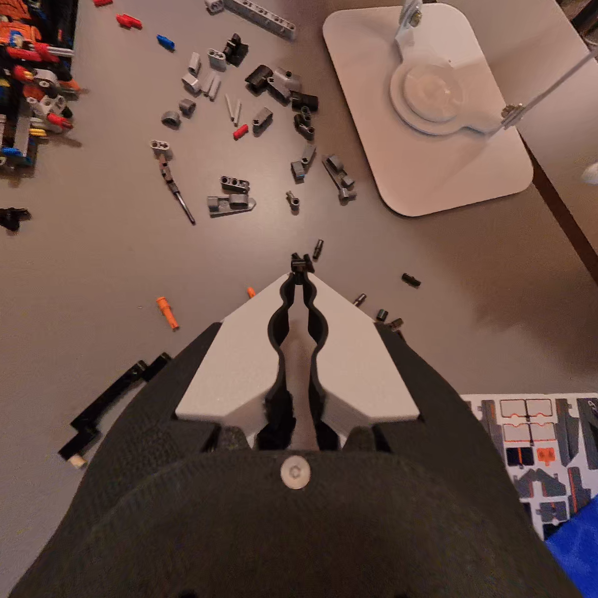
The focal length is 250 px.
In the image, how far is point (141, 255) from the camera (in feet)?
0.632

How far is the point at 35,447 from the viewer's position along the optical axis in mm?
163

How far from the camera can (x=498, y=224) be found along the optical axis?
0.240 meters

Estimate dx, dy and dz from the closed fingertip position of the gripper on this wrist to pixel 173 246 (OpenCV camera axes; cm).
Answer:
(-9.9, -2.6, 4.5)

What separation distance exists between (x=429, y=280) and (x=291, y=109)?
200 millimetres

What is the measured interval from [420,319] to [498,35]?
1.122ft

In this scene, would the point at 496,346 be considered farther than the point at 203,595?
Yes

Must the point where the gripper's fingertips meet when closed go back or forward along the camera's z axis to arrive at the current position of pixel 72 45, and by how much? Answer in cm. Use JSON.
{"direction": "forward", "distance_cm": 5.9}

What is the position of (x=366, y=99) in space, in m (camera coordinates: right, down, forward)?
(0.064, -0.191, 0.240)

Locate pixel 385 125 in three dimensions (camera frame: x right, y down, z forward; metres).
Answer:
(0.082, -0.164, 0.238)

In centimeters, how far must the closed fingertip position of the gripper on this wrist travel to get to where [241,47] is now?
23.7

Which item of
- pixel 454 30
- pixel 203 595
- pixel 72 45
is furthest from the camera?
pixel 454 30

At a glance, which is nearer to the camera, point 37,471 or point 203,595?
point 203,595

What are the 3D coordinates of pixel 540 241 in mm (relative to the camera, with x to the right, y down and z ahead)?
(234, -56, 243)

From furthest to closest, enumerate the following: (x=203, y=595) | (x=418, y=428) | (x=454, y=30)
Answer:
(x=454, y=30)
(x=418, y=428)
(x=203, y=595)

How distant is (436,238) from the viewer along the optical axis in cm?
22.9

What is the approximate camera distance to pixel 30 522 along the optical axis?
0.512 ft

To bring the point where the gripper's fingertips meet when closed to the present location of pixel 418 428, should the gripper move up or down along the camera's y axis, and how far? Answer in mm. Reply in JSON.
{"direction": "down", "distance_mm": 46}

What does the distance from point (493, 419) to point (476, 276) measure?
0.122m

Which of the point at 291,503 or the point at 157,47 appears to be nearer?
the point at 291,503

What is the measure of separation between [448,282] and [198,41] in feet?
1.037

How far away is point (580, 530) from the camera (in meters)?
0.188

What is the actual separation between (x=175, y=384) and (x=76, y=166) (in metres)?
0.228

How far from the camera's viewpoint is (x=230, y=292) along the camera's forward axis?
0.646 ft

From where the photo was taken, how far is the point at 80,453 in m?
0.165

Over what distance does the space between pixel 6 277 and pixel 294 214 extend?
0.215 m

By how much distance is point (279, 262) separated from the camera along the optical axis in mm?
206
